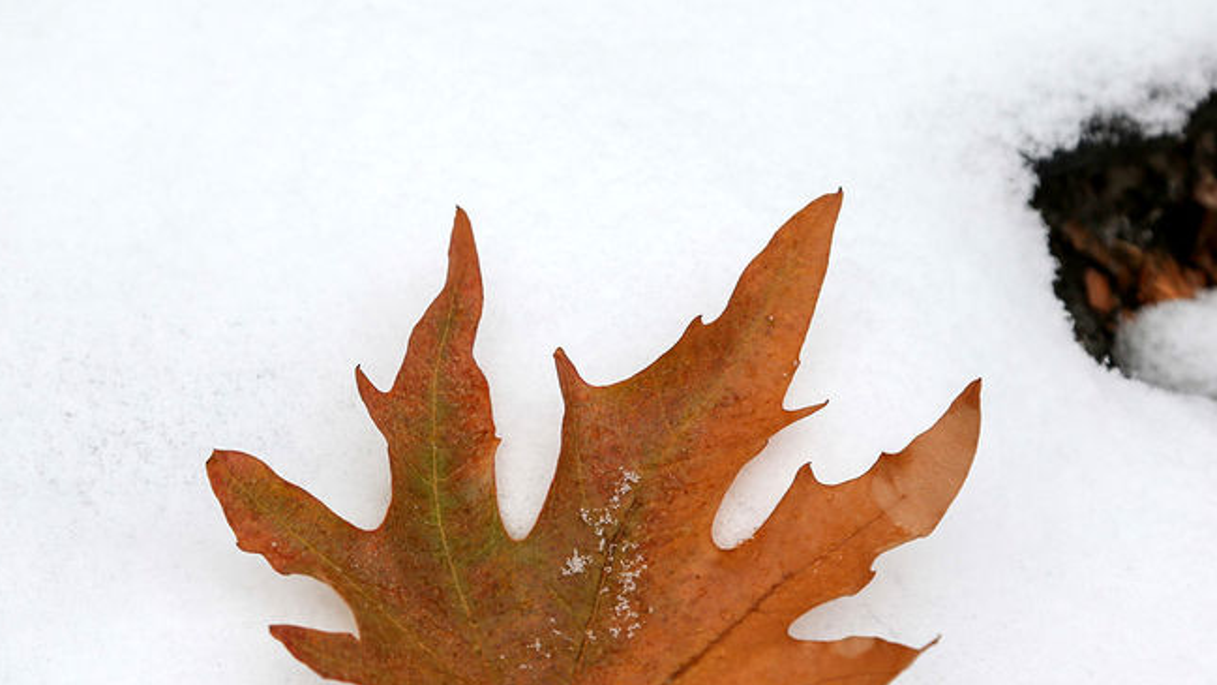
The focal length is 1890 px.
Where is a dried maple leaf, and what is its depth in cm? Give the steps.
Location: (606, 552)
Opposite edges: (276, 633), (972, 458)
Span in pixels = √((972 - 276)² + (633 - 458)²) = 718 px
True span ≈ 14.1 cm
Distance = focal length · true span / span in pixels = 1890 · 14.1 / 718 = 37.1 cm
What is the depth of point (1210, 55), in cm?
46.9
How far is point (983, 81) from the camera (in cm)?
45.1
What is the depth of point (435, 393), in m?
0.374
